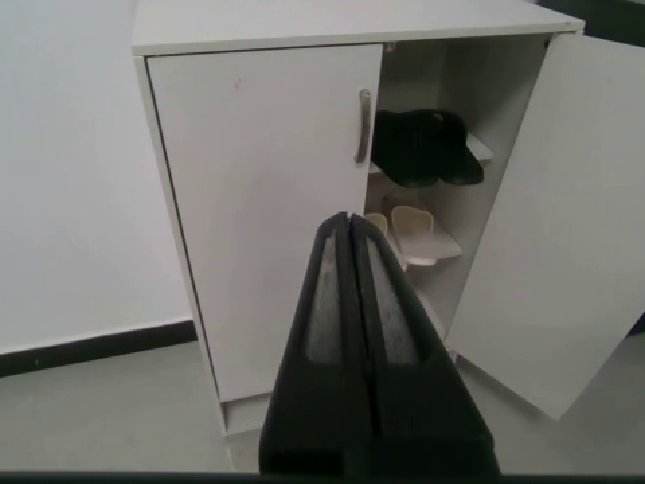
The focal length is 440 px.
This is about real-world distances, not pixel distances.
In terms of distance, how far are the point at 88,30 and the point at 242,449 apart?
2.617 feet

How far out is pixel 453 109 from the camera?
804 millimetres

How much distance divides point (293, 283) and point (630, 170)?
0.46 metres

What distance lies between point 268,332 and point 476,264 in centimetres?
37.7

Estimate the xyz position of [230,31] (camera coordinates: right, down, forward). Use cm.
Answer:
(-9.2, -21.0, 44.0)

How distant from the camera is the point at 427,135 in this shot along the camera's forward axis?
2.300 ft

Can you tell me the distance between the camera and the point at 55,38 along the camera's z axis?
625mm

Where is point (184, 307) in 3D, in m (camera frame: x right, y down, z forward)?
(-0.319, 0.151, 1.007)

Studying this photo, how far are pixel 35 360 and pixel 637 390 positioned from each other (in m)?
1.43

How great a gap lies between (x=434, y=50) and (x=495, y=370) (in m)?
0.61

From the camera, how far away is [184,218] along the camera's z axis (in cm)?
53.0

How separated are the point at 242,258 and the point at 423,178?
0.28 metres

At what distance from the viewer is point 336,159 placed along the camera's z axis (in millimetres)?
546

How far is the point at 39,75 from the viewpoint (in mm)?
647

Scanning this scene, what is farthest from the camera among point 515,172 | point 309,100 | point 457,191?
point 457,191

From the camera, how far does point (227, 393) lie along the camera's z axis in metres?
0.79

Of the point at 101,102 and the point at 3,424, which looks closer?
the point at 101,102

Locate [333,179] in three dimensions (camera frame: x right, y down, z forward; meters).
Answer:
(0.014, -0.079, 0.564)

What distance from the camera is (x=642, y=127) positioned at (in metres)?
0.52

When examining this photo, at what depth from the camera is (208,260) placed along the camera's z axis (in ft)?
1.91

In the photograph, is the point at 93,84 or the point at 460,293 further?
the point at 460,293

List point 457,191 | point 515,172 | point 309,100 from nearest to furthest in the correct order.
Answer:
point 309,100 → point 515,172 → point 457,191

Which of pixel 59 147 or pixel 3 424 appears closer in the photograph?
pixel 59 147
